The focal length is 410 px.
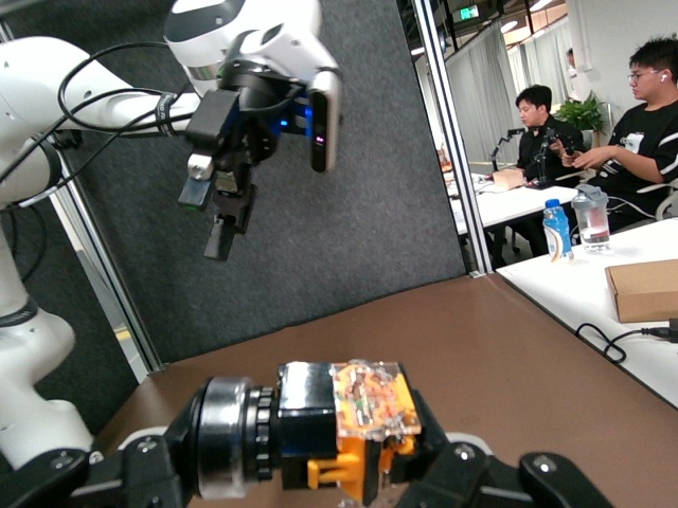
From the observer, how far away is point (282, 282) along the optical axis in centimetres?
141.3

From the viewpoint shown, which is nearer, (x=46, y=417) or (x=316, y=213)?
(x=46, y=417)

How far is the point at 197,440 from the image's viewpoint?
117mm

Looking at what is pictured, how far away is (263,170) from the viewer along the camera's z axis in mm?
1333

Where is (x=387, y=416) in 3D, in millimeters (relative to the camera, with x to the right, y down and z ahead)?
(13, 47, 120)

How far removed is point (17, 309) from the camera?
67.8cm

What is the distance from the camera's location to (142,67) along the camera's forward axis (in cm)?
125.5

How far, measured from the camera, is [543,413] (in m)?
0.687

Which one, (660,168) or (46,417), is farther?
(660,168)

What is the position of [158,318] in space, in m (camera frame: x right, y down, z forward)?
(-0.639, 0.216, 1.424)

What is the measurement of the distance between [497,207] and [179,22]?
6.630 feet

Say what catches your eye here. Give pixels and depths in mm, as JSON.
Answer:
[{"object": "switch", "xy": [355, 417], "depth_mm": 118}]

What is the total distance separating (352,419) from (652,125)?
2.883 metres

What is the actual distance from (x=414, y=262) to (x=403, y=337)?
0.371 metres

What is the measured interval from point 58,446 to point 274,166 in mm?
928

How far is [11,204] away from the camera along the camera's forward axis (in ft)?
1.942

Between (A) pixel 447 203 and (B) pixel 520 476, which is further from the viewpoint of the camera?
(A) pixel 447 203

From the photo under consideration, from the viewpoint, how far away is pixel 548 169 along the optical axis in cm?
241.6
